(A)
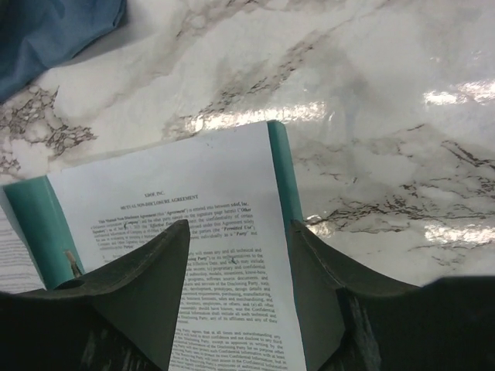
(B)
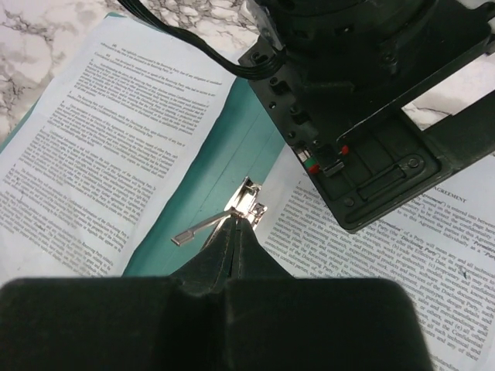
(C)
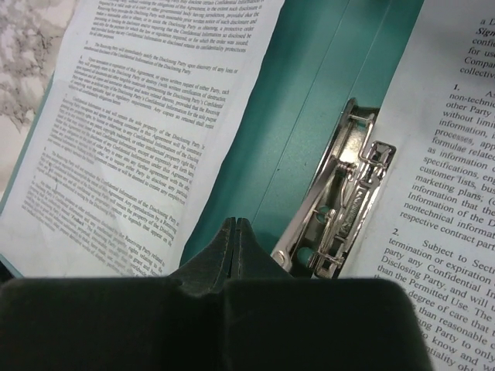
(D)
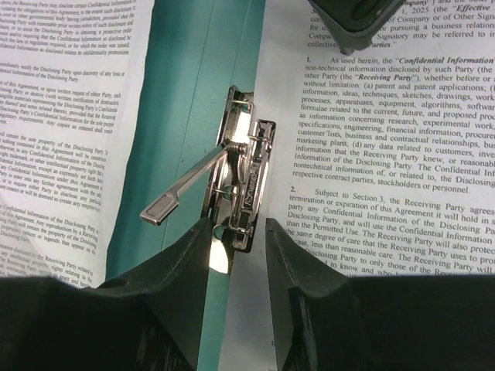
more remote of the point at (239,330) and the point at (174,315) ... point at (239,330)
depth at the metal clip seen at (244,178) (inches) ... 6
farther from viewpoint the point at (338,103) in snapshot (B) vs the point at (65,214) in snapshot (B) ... point at (65,214) in snapshot (B)
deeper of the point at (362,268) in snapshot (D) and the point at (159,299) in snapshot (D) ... point at (362,268) in snapshot (D)
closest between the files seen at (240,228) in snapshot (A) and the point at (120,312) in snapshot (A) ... point at (120,312) in snapshot (A)
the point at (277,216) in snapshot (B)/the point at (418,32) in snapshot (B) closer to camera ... point at (418,32) in snapshot (B)
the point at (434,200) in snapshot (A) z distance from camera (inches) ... 7
